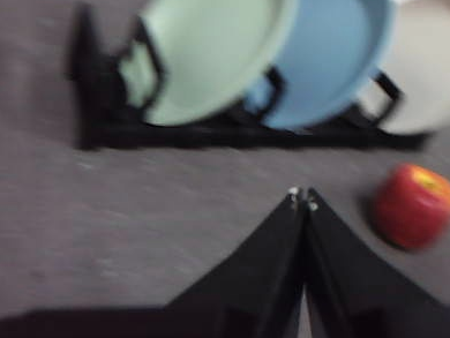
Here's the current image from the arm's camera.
can u tell if the light blue plate at (334, 49) is left or right of gripper
1) left 2) right
Answer: 2
How far to the side of the end effector does the red apple at (415, 204) lie?
1) right by 3.9 inches 2) left by 3.9 inches
Answer: 1
my fingertips and the green plate at (218, 24): how far apart?
1) 15.7 inches 2) 4.4 inches 3) 8.3 inches 4) 2.3 inches
Answer: 1
